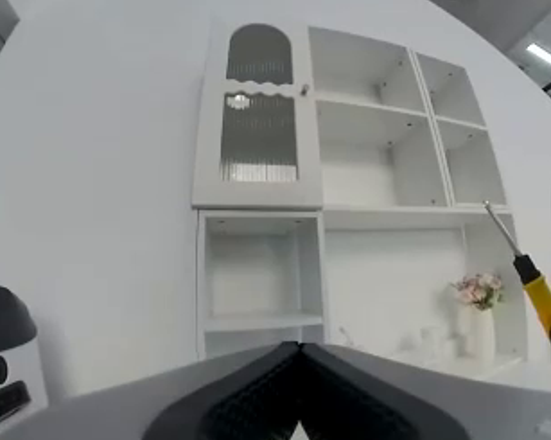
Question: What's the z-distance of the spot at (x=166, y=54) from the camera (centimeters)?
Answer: 91.0 cm.

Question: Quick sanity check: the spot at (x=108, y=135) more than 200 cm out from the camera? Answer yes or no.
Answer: No.

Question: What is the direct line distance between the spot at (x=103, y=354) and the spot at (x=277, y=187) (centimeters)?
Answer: 68.0 cm.

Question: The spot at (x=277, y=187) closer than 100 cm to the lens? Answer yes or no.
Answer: Yes.

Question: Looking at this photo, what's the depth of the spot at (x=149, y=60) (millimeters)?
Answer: 897 mm.

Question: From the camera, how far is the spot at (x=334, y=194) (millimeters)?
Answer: 878 mm.

